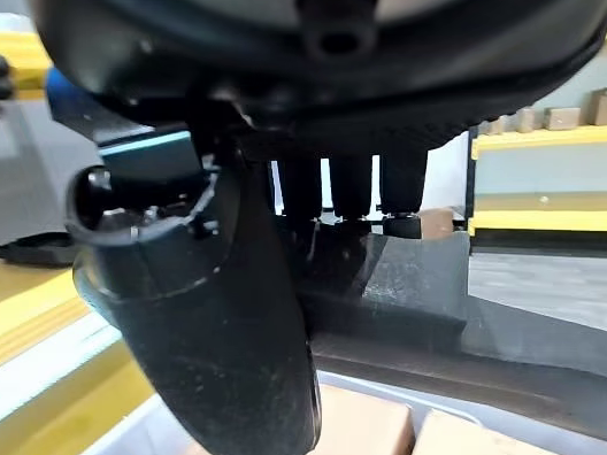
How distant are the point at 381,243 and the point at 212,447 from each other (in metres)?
0.068

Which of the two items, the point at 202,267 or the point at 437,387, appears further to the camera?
the point at 437,387

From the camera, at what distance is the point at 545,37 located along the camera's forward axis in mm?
48

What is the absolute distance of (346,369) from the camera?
0.286ft

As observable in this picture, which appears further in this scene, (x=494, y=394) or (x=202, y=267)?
(x=494, y=394)

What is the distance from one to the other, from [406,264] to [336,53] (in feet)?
0.197

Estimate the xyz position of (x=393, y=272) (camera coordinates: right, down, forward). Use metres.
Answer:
(0.024, 0.012, 0.089)

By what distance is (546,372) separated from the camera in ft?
0.251

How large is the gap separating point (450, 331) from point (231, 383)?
0.050 metres

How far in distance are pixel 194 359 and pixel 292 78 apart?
51mm

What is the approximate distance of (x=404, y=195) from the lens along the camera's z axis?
11.7 cm

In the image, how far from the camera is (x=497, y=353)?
7.7cm

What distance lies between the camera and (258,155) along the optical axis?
0.252 ft

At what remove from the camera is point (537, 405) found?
8.4 centimetres

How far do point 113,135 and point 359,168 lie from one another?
7.2 cm

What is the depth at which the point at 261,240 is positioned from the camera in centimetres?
6.3

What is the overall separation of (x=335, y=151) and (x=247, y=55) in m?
0.034

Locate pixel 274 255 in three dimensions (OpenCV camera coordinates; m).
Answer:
(-0.005, 0.005, 0.066)

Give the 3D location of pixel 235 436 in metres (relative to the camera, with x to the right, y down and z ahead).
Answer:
(-0.014, 0.044, 0.073)

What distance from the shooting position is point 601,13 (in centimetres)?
4.7

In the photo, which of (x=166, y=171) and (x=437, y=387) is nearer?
(x=166, y=171)
